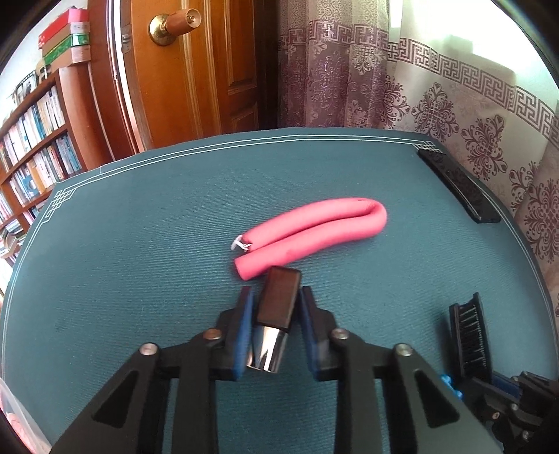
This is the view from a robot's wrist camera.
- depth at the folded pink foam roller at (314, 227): 13 centimeters
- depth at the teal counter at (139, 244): 16 centimeters
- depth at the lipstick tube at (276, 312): 10 centimeters
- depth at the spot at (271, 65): 59 centimeters
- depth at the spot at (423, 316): 12 centimeters
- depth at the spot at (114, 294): 13 centimeters
